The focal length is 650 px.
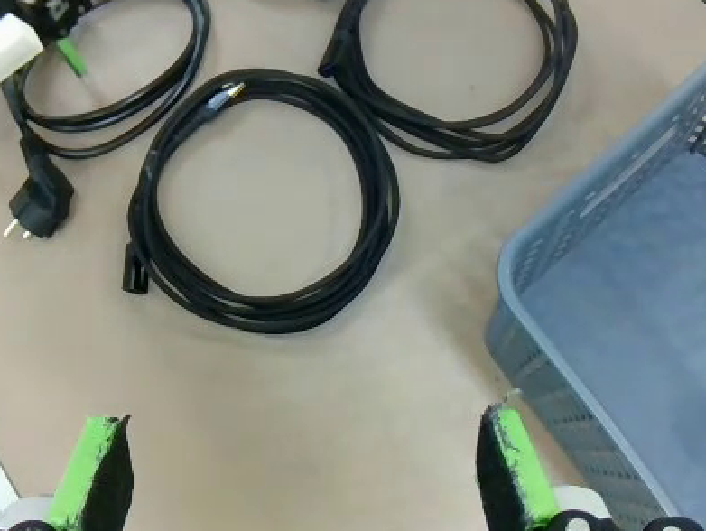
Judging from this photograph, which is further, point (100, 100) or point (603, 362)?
point (100, 100)

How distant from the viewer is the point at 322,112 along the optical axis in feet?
1.335

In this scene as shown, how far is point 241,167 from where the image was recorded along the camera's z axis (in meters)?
0.409

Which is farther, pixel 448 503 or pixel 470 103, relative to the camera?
pixel 470 103

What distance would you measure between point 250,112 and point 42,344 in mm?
204

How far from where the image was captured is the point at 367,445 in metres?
0.359

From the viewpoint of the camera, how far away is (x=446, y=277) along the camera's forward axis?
15.07 inches

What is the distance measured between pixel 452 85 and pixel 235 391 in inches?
9.34

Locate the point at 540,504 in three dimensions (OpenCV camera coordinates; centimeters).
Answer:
(3.3, 4.1, 10.4)

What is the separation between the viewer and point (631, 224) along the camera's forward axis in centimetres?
38.2

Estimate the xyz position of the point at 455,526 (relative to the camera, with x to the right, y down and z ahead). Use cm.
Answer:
(5.9, 14.5, 34.4)

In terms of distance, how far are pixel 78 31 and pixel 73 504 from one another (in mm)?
446

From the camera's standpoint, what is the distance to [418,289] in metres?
0.381

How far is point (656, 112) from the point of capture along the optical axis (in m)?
0.270

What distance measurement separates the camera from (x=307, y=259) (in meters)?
0.390

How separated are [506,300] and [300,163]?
7.79 inches

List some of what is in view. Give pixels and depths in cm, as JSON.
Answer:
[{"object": "lattice-walled basket", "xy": [656, 320], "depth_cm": 36.6}]

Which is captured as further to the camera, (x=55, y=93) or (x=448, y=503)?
(x=55, y=93)
